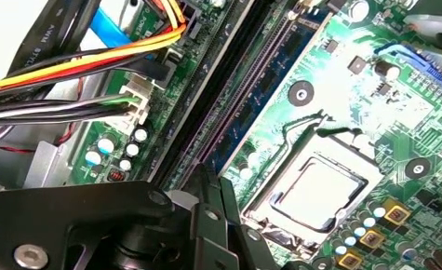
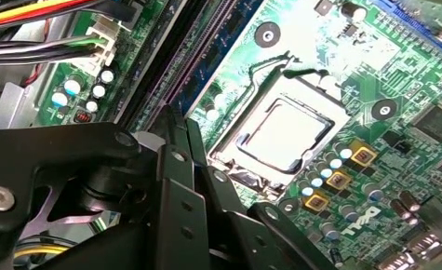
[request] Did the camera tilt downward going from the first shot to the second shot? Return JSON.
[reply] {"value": "yes"}
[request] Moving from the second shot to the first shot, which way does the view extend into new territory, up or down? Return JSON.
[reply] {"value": "up"}
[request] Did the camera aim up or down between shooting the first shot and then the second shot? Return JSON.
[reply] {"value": "down"}
